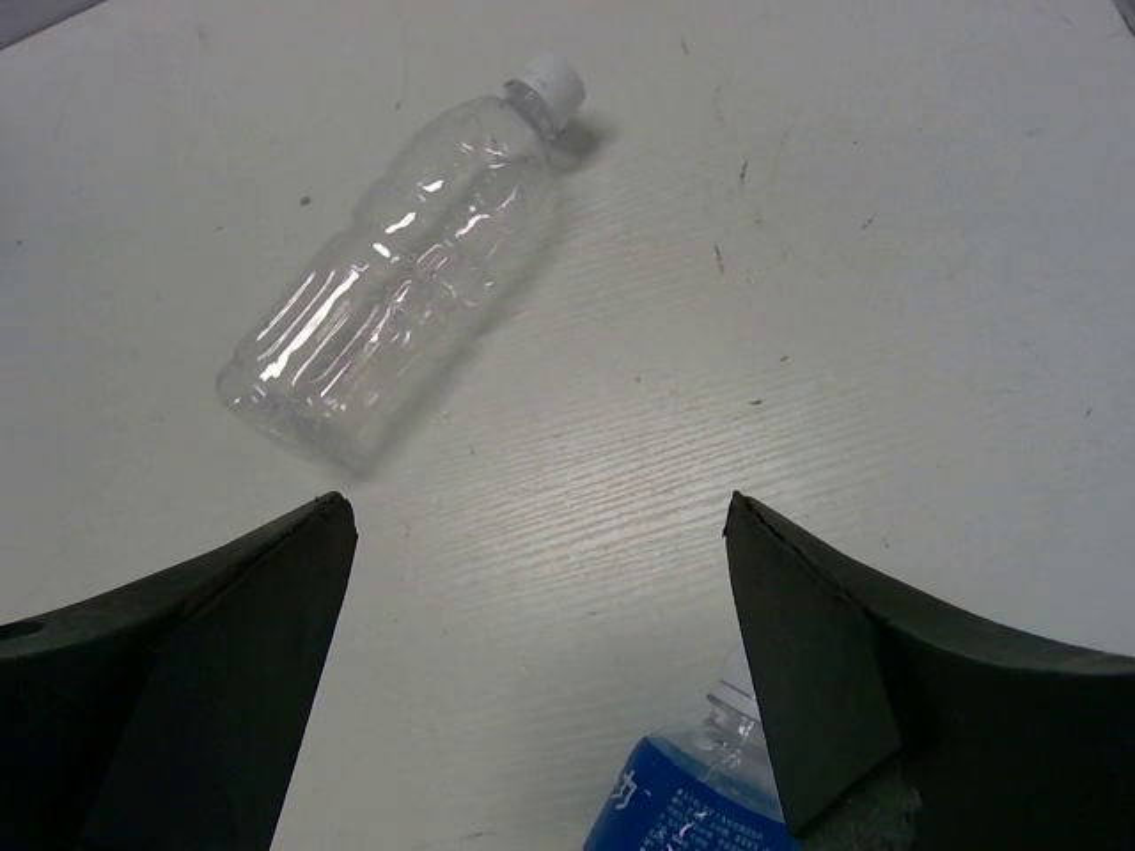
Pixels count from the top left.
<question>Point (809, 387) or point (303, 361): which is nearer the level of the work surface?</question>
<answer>Point (809, 387)</answer>
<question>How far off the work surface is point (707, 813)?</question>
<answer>5.9 cm</answer>
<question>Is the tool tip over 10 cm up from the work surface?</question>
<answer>Yes</answer>
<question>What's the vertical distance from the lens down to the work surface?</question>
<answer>28.9 cm</answer>
